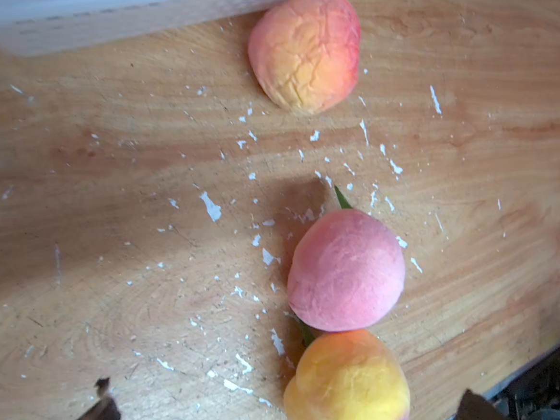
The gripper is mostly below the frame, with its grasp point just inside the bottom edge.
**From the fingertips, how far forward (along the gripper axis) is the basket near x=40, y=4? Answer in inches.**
About 2.0 inches.

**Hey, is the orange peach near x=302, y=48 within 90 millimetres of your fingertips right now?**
No.

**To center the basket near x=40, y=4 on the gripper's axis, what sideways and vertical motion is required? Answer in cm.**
7.0 centimetres left, 10.1 centimetres up.

